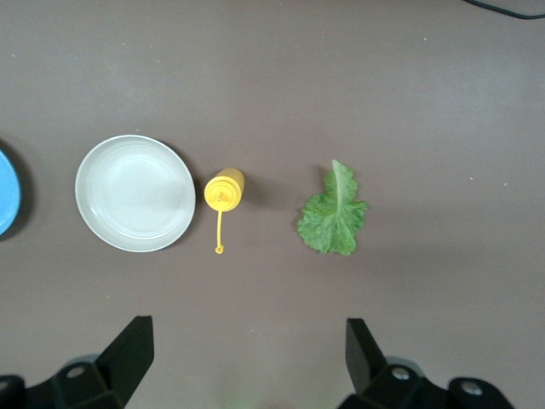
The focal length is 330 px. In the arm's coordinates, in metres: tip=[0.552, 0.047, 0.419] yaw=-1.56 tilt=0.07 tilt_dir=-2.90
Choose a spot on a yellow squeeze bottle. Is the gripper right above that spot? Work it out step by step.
Yellow squeeze bottle: pixel (224, 191)
Going straight down, the gripper lands at: (262, 196)
Error right in the image: about -0.046 m
Error up in the image: about 0.031 m
Image right, in the arm's axes = (cos(yaw), sin(yaw)) = (cos(-1.56), sin(-1.56)) = (0.011, -1.000)
Image up, in the arm's axes = (-sin(yaw), cos(yaw)) = (1.000, 0.011)
Move = error right * image right + error up * image up = -0.046 * (0.011, -1.000) + 0.031 * (1.000, 0.011) = (0.030, 0.046) m
Goal = tip + move = (0.552, 0.047) + (0.030, 0.046) = (0.582, 0.093) m
Distance to move = sqrt(0.030^2 + 0.046^2) = 0.055 m
Lined up (within 0.02 m)? 0.055 >= 0.02, so no
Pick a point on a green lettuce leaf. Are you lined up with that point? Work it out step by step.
Green lettuce leaf: pixel (329, 223)
Going straight down, the gripper lands at: (262, 196)
Error right in the image: about 0.116 m
Error up in the image: about -0.045 m
Image right, in the arm's axes = (cos(yaw), sin(yaw)) = (cos(-1.56), sin(-1.56)) = (0.011, -1.000)
Image up, in the arm's axes = (-sin(yaw), cos(yaw)) = (1.000, 0.011)
Move = error right * image right + error up * image up = 0.116 * (0.011, -1.000) + (-0.045) * (1.000, 0.011) = (-0.044, -0.116) m
Goal = tip + move = (0.552, 0.047) + (-0.044, -0.116) = (0.508, -0.069) m
Distance to move = sqrt((-0.044)^2 + (-0.116)^2) = 0.124 m
Lined up (within 0.02 m)? 0.124 >= 0.02, so no
